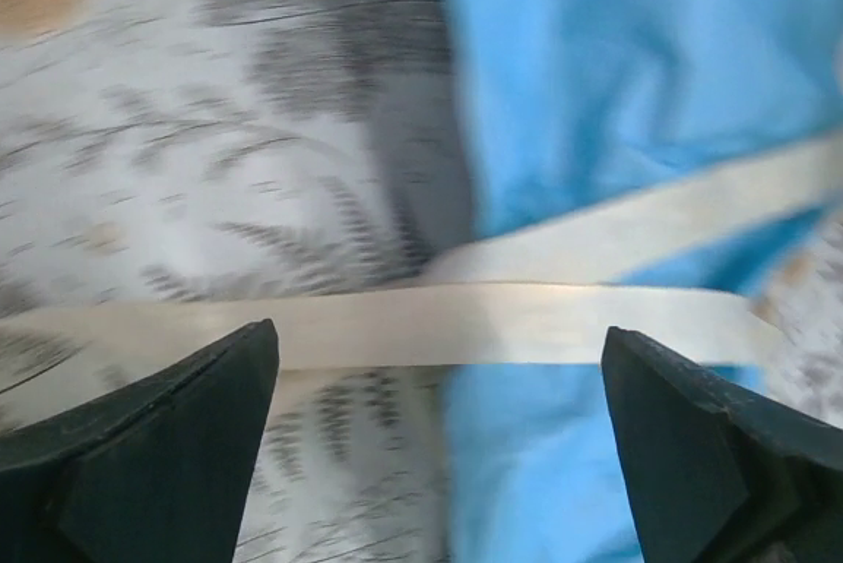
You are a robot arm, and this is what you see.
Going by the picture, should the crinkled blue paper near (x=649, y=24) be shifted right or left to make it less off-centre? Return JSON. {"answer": "left"}
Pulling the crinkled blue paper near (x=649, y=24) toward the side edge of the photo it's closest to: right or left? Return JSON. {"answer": "right"}
